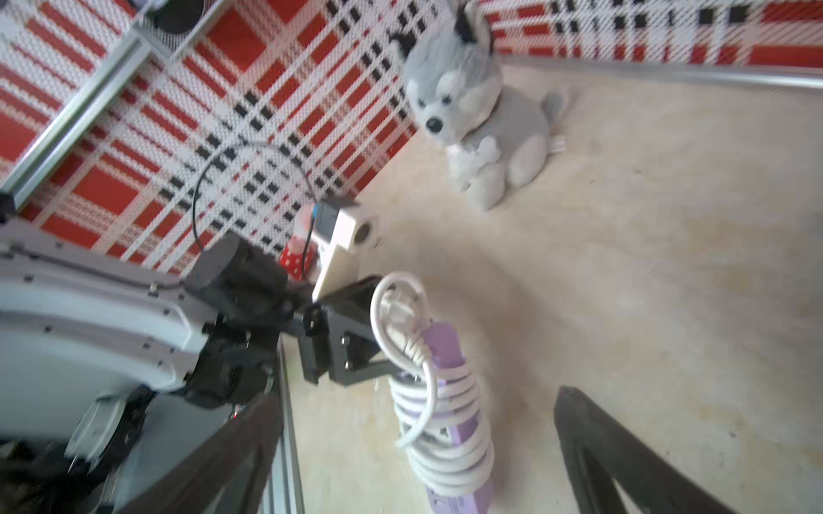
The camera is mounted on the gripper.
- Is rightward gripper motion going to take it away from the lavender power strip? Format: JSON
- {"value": false}
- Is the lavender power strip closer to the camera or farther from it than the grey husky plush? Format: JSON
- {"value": "closer"}
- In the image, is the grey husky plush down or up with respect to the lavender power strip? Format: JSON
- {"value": "up"}
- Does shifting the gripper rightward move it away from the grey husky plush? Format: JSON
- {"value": false}
